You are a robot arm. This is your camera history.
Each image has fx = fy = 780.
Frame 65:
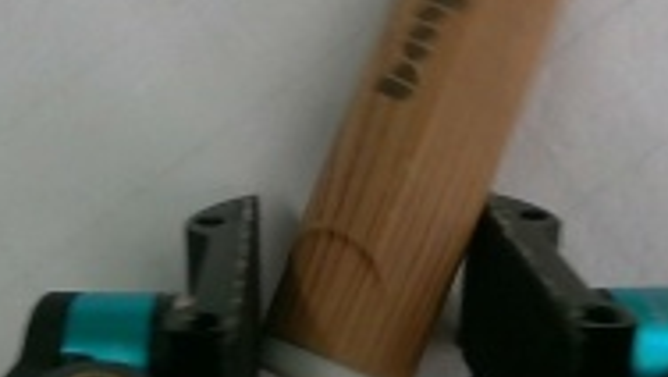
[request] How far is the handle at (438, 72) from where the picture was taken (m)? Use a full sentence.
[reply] The handle at (438, 72) has a depth from the camera of 0.084 m.
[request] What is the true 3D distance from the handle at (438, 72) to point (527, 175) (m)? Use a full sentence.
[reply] The distance from the handle at (438, 72) to point (527, 175) is 0.032 m.
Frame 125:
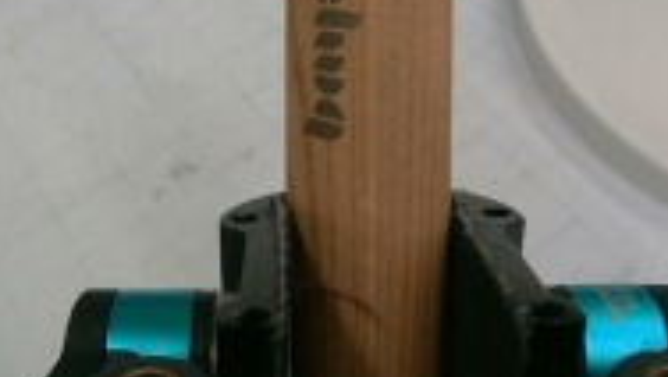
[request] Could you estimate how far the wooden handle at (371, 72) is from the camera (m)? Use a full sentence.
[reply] In this image, the depth of the wooden handle at (371, 72) is roughly 0.089 m.
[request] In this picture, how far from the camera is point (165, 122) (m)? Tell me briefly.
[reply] Looking through the camera, point (165, 122) is about 0.247 m away.
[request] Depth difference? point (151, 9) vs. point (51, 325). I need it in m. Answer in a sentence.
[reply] The distance from the camera to point (151, 9) minus the distance to point (51, 325) comes out to 0.067 m.
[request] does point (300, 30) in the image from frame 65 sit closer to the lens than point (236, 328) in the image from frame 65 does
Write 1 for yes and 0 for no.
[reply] 0
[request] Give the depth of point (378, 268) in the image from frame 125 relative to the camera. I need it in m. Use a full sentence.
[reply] The z-distance from the camera to point (378, 268) in the image from frame 125 is 0.091 m.
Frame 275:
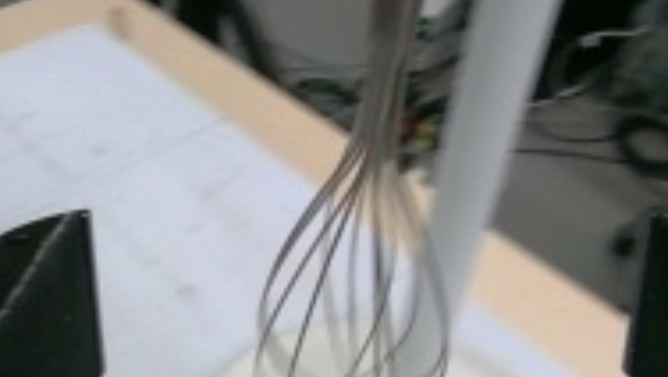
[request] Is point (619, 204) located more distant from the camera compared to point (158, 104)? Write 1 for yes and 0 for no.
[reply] 1
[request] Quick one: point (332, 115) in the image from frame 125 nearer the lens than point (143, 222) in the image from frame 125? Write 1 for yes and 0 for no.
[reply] 1
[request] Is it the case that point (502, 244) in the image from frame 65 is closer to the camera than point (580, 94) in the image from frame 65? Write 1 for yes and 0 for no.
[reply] 1
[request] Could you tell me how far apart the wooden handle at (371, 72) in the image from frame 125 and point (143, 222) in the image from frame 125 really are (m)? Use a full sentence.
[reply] The distance separating the wooden handle at (371, 72) in the image from frame 125 and point (143, 222) in the image from frame 125 is roughly 0.153 m.
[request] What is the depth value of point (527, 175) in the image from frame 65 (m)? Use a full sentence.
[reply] Looking through the camera, point (527, 175) in the image from frame 65 is about 0.110 m away.
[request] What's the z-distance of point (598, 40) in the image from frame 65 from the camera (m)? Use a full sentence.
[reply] The camera sees point (598, 40) in the image from frame 65 at a depth of 0.113 m.
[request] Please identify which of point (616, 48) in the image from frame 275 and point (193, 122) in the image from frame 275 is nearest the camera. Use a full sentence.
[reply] Between point (616, 48) in the image from frame 275 and point (193, 122) in the image from frame 275, the one closer to the camera is point (193, 122) in the image from frame 275.
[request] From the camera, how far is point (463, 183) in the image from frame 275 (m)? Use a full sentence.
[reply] From where the picture was taken, point (463, 183) in the image from frame 275 is about 0.234 m away.
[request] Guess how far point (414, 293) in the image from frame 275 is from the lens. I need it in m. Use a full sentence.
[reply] The distance from the camera to point (414, 293) in the image from frame 275 comes out to 0.268 m.
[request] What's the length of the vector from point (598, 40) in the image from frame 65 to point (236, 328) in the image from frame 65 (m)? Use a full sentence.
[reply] Measured point to point, point (598, 40) in the image from frame 65 and point (236, 328) in the image from frame 65 are 0.073 m apart.
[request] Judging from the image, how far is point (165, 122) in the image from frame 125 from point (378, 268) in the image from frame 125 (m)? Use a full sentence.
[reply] The distance from point (165, 122) in the image from frame 125 to point (378, 268) in the image from frame 125 is 0.170 m.
